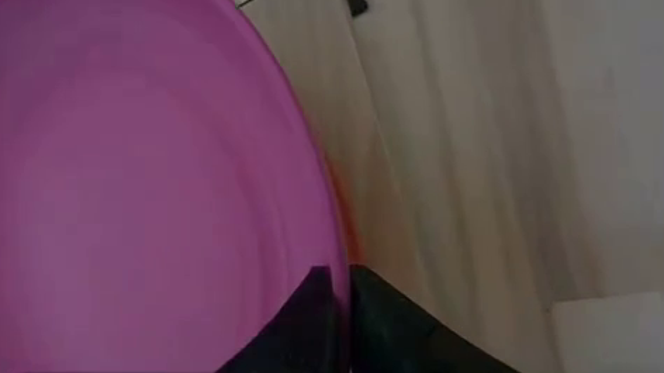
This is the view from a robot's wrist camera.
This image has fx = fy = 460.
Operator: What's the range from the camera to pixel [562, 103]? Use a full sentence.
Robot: Measured from the camera, pixel [562, 103] is 210 mm away.
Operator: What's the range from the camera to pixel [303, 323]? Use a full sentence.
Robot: Measured from the camera, pixel [303, 323] is 73 mm away.
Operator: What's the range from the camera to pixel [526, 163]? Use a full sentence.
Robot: Measured from the camera, pixel [526, 163] is 215 mm away.
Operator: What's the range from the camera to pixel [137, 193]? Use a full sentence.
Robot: Measured from the camera, pixel [137, 193] is 147 mm away.
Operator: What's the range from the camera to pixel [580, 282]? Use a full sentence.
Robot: Measured from the camera, pixel [580, 282] is 207 mm away.
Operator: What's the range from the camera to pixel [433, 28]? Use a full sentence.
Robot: Measured from the camera, pixel [433, 28] is 229 mm away.
